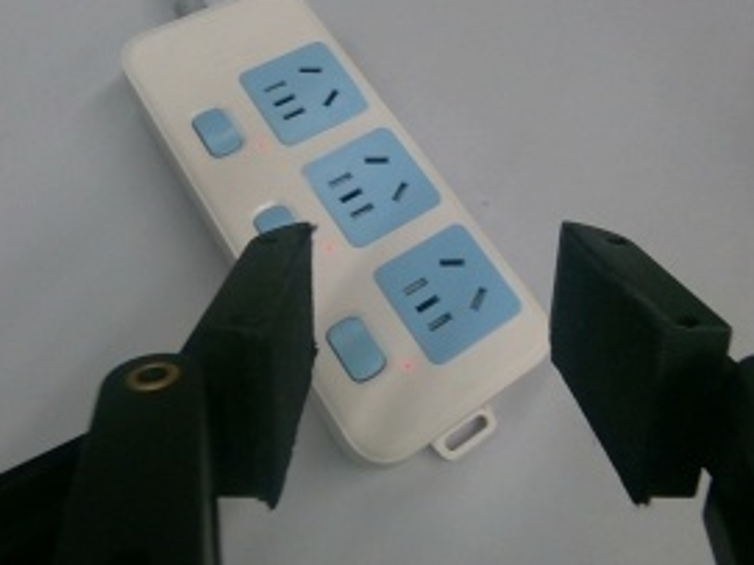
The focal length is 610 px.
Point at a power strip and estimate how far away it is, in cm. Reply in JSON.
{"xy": [293, 151], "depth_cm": 19.6}
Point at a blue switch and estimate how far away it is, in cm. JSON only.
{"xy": [349, 338], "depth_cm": 17.4}
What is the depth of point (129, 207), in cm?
21.2
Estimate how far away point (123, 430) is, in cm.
6.1
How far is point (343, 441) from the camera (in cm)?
16.8
